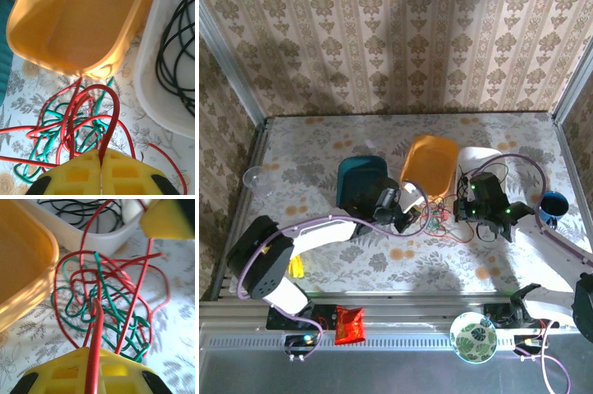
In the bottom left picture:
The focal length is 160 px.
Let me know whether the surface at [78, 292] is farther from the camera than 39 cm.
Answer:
No.
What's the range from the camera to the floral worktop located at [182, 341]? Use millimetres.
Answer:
It's 208 mm away.
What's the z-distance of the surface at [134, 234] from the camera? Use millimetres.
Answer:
Estimated at 281 mm.
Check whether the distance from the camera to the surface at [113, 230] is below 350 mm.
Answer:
Yes.
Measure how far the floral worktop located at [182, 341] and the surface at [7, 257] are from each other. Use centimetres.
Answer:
My estimate is 26.9 cm.
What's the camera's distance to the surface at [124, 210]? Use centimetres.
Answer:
29.2 cm or so.
